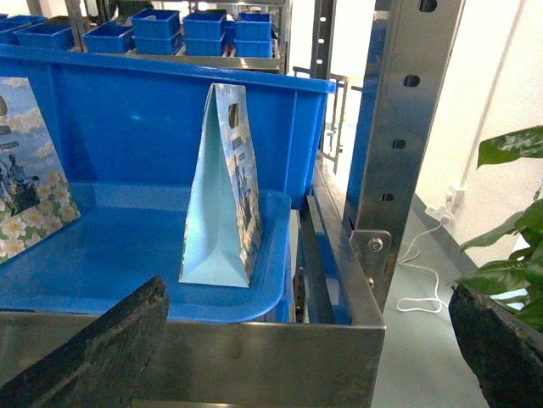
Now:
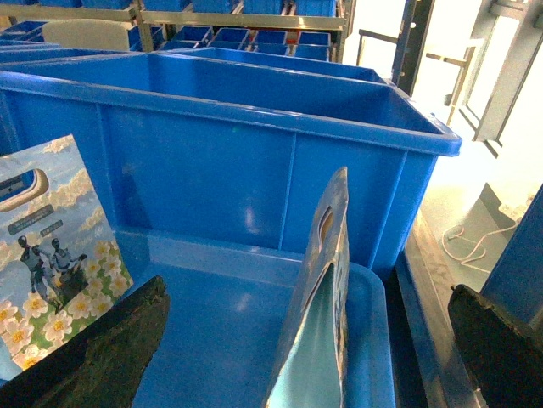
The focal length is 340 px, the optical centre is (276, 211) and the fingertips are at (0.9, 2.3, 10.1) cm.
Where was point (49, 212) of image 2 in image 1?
[7, 132]
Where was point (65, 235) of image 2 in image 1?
[21, 154]
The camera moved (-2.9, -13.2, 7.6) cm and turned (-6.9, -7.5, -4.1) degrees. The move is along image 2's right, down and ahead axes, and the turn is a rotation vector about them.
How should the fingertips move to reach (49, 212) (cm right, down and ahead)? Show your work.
In image 1: (7, 132)
Lens distortion: small
With the camera's turn undone = (7, 132) rotated by (6.9, 7.5, 4.1) degrees = (72, 80)
Disparity in y = 80 - 212 = -132 px
Pixels from centre = 80 - 211 = -131 px
Depth = (focal length * move down - pixels from centre * move ahead) / disparity = (340 * (-13.2) - (-131) * 7.6) / (-132) = (-4488 - (-995.6)) / (-132) = -3492.4 / (-132) = 26.5 cm
Right of the camera = (x - centre x) * depth / focal length = (49 - 276) * 26.5 / 340 = -17.7 cm
Down from the camera = (y - centre y) * depth / focal length = (212 - 211) * 26.5 / 340 = 0.1 cm
Offset = (right, down, depth) - fingertips = (-17.7, 0.1, 26.5) - (0.9, 2.3, 10.1) = (-18.6, -2.2, 16.4) cm
Between the fingers? no
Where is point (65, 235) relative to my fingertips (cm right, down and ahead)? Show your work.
In image 1: (21, 154)
Lens distortion: small
With the camera's turn undone = (21, 154) rotated by (6.9, 7.5, 4.1) degrees = (84, 102)
Disparity in y = 102 - 235 = -133 px
Pixels from centre = 102 - 211 = -109 px
Depth = (focal length * move down - pixels from centre * move ahead) / disparity = (340 * (-13.2) - (-109) * 7.6) / (-133) = (-4488 - (-828.4)) / (-133) = -3659.6 / (-133) = 27.5 cm
Right of the camera = (x - centre x) * depth / focal length = (65 - 276) * 27.5 / 340 = -17.1 cm
Down from the camera = (y - centre y) * depth / focal length = (235 - 211) * 27.5 / 340 = 1.9 cm
Offset = (right, down, depth) - fingertips = (-17.1, 1.9, 27.5) - (0.9, 2.3, 10.1) = (-18.0, -0.4, 17.4) cm
Between the fingers? no
